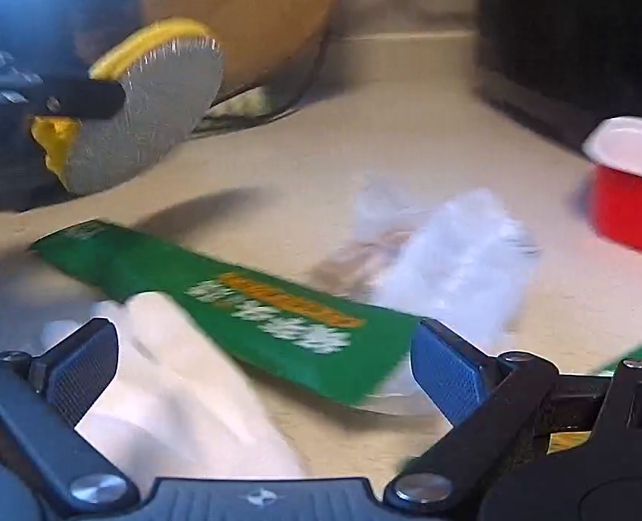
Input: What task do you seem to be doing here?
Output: Clearing up items on a counter
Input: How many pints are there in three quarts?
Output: 6 pints
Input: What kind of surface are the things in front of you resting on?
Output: They are on a light beige countertop or tabletop.
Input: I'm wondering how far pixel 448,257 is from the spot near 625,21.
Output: 0.304 m.
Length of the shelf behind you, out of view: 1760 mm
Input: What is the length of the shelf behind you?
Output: 1760 mm
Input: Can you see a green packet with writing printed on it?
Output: Yes, there is a green packet with printed writing.
